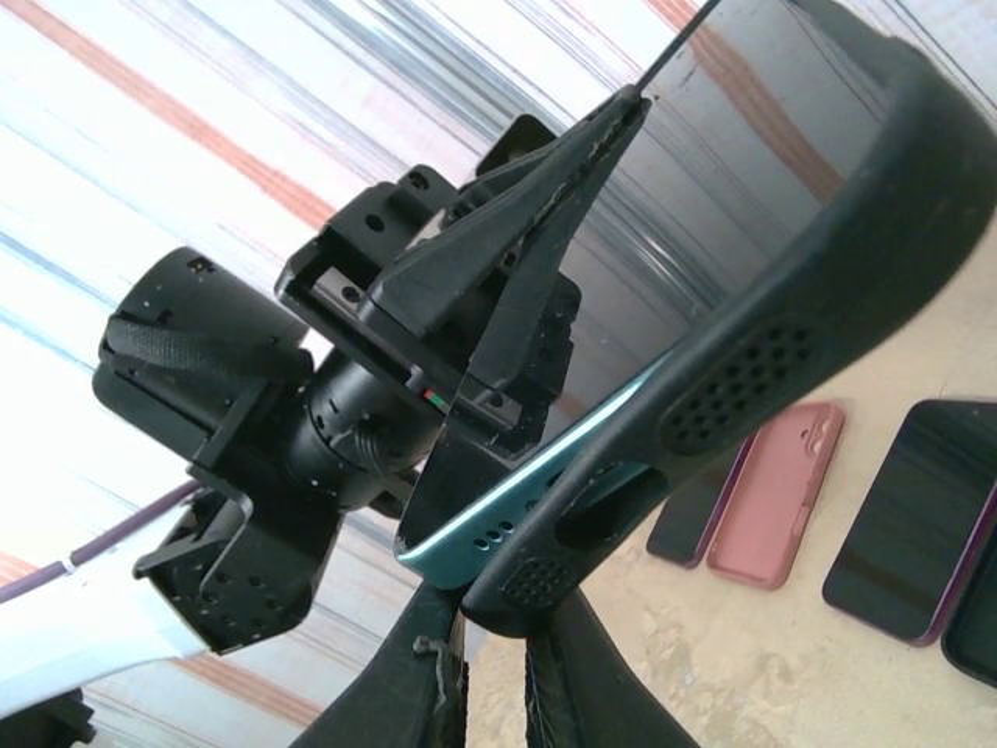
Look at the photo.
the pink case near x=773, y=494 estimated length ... 15.2 centimetres
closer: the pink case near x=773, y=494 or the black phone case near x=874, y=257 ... the black phone case
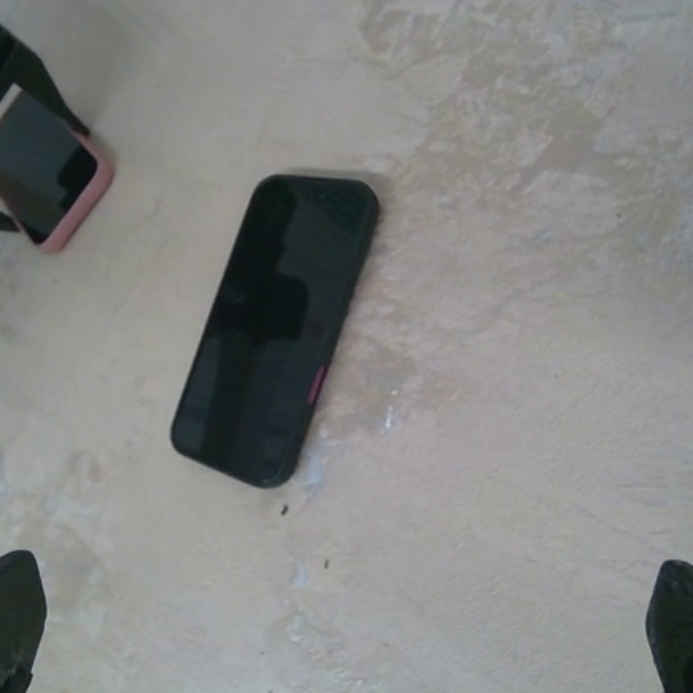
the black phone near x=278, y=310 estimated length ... 15.0 centimetres
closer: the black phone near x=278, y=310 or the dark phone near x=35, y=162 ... the black phone
